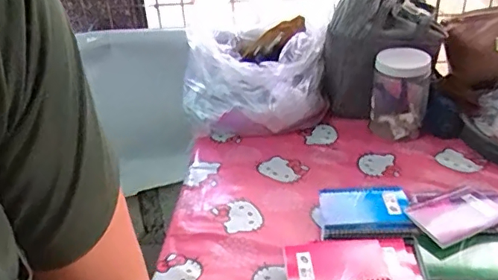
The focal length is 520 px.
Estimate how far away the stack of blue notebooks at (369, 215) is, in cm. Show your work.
Endpoints: (320, 227), (416, 226)
Physical size ≈ 14.7 cm
Size in the image = √((416 − 320)² + (227 − 226)²) = 96 px
Depth = focal length × physical size ÷ size in the image = 520 × 14.7 ÷ 96 = 79.6 cm
